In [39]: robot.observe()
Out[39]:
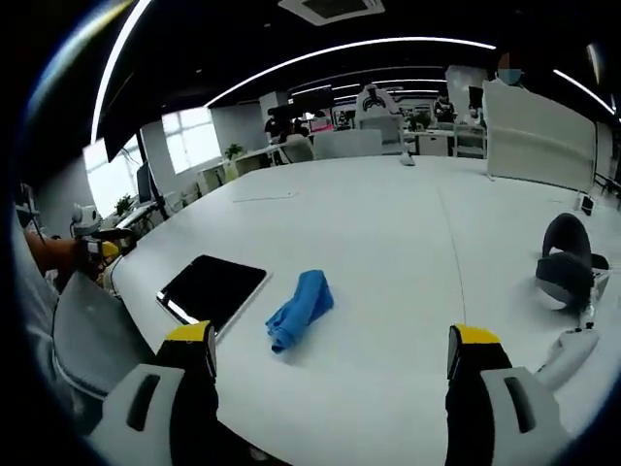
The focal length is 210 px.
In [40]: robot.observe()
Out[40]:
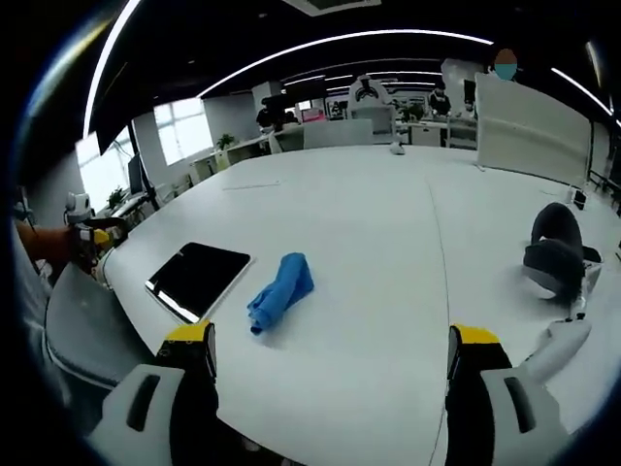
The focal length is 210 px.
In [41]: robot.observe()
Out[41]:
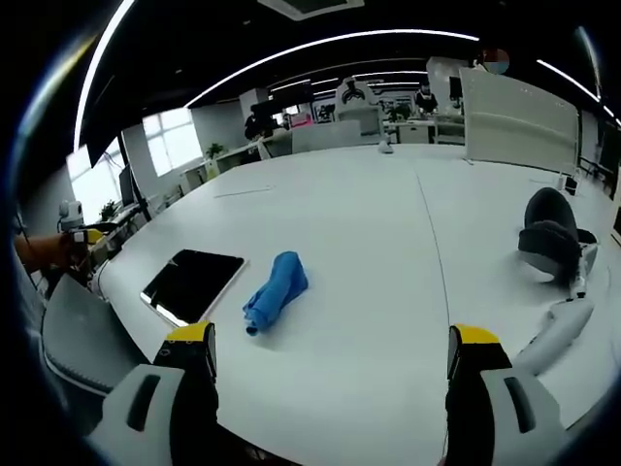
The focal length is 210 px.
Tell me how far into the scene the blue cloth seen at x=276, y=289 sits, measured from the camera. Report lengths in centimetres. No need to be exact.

Around 21 cm.

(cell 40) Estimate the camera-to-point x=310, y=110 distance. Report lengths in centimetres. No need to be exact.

I'd say 267 cm.

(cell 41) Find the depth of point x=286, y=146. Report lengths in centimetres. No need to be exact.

Estimated at 202 cm.

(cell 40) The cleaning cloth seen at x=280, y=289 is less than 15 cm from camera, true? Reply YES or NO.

NO

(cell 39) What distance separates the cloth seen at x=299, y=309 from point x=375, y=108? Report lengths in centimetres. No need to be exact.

My estimate is 247 cm.

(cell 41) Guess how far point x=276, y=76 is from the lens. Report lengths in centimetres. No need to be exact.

It's about 425 cm away.

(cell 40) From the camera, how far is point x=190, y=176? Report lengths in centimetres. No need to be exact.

Roughly 422 cm.

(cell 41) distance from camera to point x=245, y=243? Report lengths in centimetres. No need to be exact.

37 cm, roughly.

